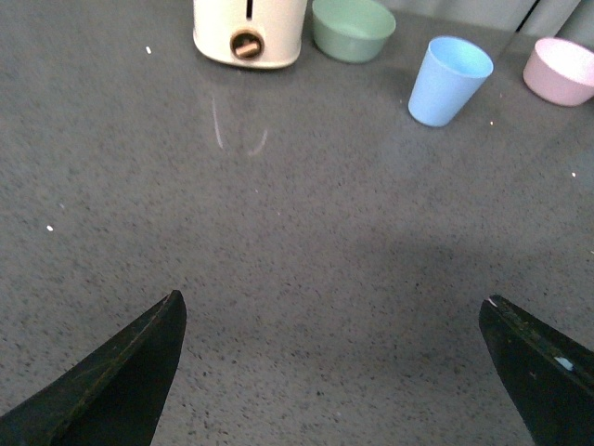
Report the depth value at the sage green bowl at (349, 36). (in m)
Roughly 0.476m.
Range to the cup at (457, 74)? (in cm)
It's 39.8cm away.
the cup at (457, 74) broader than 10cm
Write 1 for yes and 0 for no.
0
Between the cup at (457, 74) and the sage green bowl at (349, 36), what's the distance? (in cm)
Estimated: 15.4cm.
